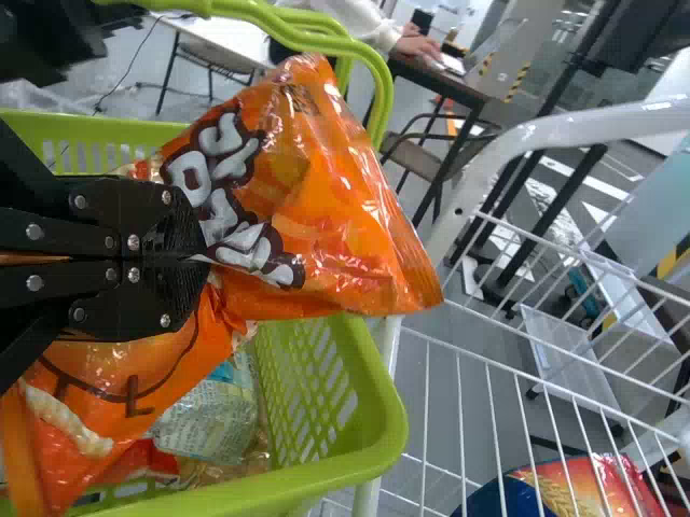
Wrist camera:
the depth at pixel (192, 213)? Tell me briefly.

The depth is 16.1cm.

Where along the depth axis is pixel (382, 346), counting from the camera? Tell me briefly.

About 29.7cm.

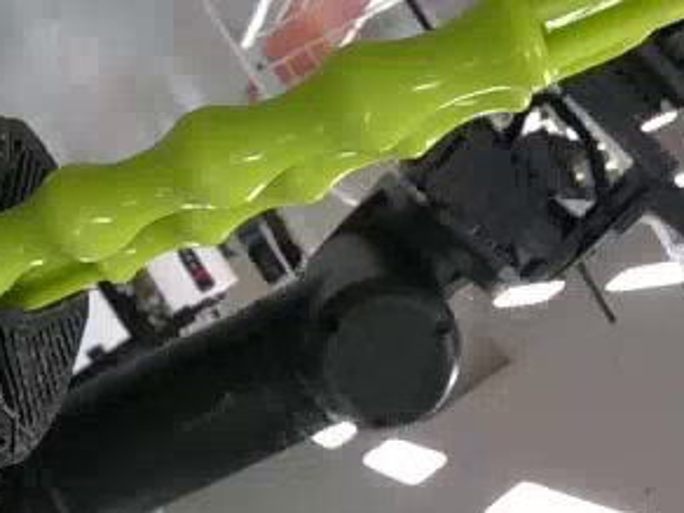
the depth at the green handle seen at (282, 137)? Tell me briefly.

The depth is 12.5cm.

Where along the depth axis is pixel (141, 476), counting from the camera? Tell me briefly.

About 43.3cm.

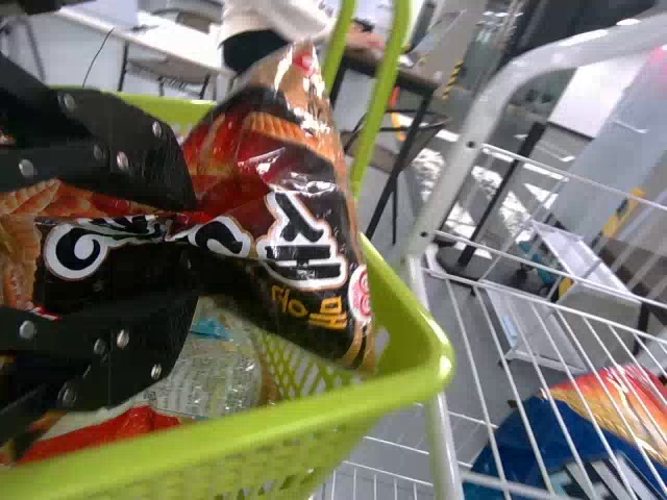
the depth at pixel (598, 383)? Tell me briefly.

The depth is 29.7cm.

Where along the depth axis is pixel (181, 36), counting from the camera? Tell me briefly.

About 159.8cm.

